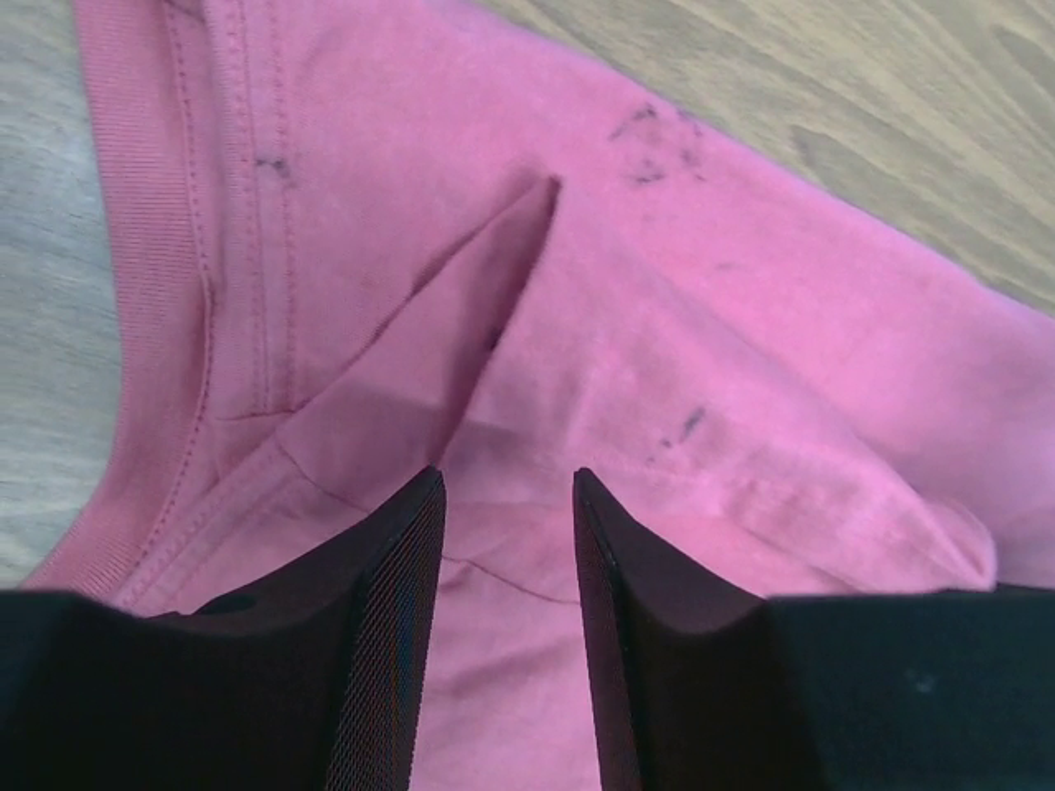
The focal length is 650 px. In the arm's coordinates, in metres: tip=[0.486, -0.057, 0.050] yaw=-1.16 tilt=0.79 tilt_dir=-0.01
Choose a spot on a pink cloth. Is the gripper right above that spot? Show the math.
Pink cloth: pixel (416, 238)
Going straight down, the gripper lands at: (476, 451)
Gap right in the image: about -0.015 m
Gap up in the image: about 0.055 m
Image right, in the arm's axes = (cos(yaw), sin(yaw)) = (cos(-1.16), sin(-1.16)) = (0.399, -0.917)
Image up, in the arm's axes = (-sin(yaw), cos(yaw)) = (0.917, 0.399)
Move = gap right * image right + gap up * image up = -0.015 * (0.399, -0.917) + 0.055 * (0.917, 0.399) = (0.044, 0.036) m
Goal = tip + move = (0.486, -0.057) + (0.044, 0.036) = (0.530, -0.021) m
Length of the move = sqrt(0.044^2 + 0.036^2) = 0.057 m
Lined up (within 0.02 m)? 0.057 >= 0.02, so no
